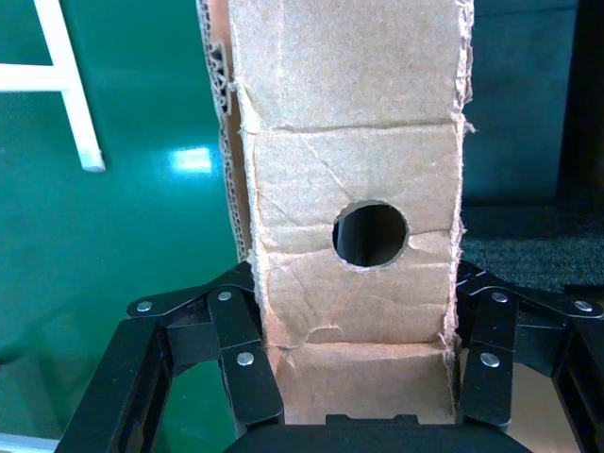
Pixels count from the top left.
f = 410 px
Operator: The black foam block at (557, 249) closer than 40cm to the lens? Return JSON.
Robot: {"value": true}
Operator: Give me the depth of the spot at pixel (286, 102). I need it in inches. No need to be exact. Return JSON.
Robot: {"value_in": 4}
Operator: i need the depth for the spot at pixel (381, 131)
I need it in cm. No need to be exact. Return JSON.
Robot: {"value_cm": 10}
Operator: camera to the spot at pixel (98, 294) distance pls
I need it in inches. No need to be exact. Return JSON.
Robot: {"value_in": 67}
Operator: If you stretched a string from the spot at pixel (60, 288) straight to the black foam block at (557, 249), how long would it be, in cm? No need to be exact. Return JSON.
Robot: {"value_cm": 189}
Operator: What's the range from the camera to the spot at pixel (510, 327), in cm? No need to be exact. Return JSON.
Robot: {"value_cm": 10}
